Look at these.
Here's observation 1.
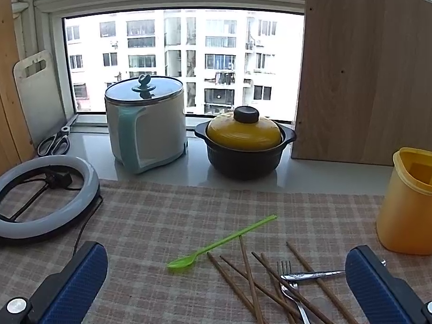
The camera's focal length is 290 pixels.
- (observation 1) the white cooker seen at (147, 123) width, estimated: 16.0 cm
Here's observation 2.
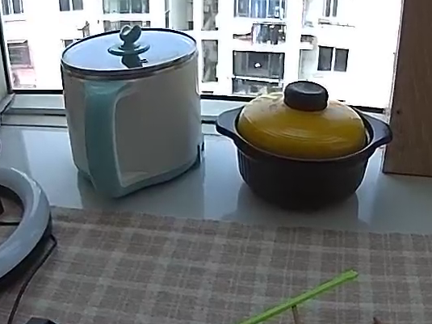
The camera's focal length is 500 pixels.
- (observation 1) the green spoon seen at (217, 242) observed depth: 39.1 cm
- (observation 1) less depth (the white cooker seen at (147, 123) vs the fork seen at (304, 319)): the fork
